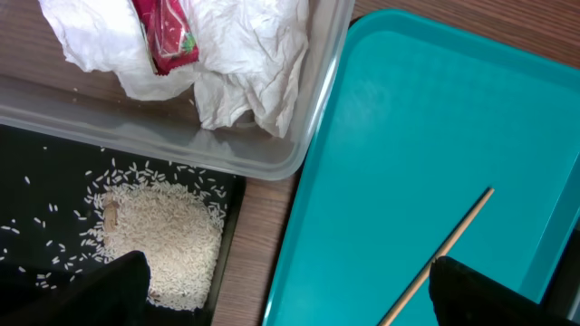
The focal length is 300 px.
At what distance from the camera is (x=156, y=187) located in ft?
0.886

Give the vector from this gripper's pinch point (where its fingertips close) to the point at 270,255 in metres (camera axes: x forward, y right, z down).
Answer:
(0.203, -0.020, 0.060)

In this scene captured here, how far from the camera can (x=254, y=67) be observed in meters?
0.229

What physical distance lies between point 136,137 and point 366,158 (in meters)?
0.200

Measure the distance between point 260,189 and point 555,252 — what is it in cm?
33.0

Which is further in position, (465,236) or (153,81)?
(465,236)

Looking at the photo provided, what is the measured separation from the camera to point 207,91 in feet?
0.815

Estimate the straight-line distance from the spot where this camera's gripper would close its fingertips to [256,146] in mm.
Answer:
148

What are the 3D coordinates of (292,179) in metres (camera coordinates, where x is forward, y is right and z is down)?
(0.285, 0.001, 0.015)

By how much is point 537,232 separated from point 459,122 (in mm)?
164

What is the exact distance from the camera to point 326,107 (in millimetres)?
272

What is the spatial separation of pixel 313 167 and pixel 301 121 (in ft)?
0.327

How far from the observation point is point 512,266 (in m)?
0.332

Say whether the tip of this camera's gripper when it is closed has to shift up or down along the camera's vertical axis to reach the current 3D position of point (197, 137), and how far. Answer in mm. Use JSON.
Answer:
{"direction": "up", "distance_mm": 54}

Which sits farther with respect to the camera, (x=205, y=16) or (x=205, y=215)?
(x=205, y=215)

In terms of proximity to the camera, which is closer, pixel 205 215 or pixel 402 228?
pixel 205 215

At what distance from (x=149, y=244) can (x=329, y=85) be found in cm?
22.5

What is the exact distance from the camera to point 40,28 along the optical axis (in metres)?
0.237

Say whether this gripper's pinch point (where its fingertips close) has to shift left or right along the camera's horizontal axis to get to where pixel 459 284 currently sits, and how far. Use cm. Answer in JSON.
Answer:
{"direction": "right", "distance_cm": 4.7}

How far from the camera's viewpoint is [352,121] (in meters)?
0.278

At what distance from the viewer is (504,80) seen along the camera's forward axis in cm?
28.7

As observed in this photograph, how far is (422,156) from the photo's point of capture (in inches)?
11.52

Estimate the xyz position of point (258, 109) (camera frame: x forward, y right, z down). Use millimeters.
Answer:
(237, -26, -44)

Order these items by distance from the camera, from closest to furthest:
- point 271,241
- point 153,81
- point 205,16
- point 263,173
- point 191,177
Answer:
point 263,173, point 205,16, point 153,81, point 191,177, point 271,241

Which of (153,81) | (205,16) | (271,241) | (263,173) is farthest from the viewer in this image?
(271,241)

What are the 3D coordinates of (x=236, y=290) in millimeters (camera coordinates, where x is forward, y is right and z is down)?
(302, -56, 130)

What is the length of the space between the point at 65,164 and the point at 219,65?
0.166 m
